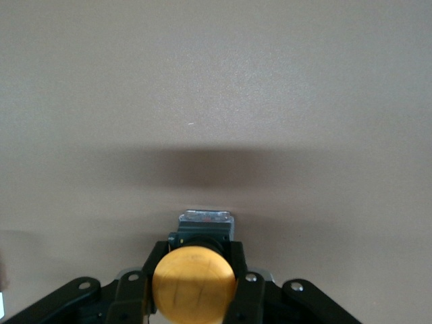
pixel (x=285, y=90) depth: 7.1 in
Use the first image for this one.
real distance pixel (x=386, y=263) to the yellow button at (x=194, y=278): 6.2 in
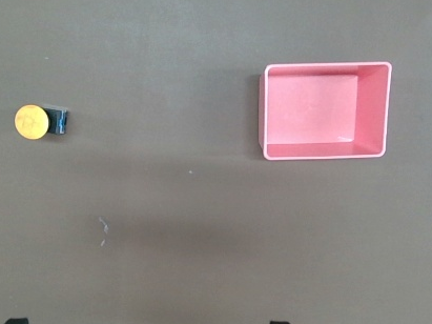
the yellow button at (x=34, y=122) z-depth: 17.7 in
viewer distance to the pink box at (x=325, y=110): 22.0 in
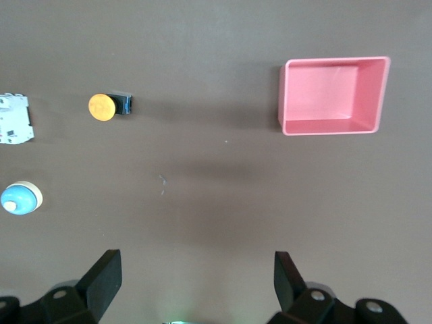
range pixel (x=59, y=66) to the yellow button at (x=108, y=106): 5.7 in
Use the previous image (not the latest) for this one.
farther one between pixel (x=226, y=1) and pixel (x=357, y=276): pixel (x=357, y=276)
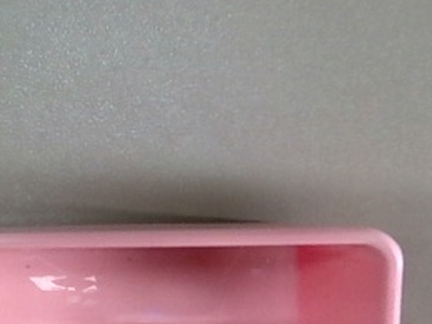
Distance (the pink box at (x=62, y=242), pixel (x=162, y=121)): 2.6 in
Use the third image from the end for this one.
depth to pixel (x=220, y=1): 20.6 in
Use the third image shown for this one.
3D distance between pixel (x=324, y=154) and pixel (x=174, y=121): 11.1 in
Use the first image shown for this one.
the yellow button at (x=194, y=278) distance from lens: 4.6 in
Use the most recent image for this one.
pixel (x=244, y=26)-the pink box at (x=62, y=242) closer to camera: the pink box at (x=62, y=242)
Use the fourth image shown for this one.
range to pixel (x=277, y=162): 8.3 in
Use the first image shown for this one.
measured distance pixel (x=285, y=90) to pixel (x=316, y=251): 4.7 in
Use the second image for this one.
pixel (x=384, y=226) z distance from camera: 23.4 in
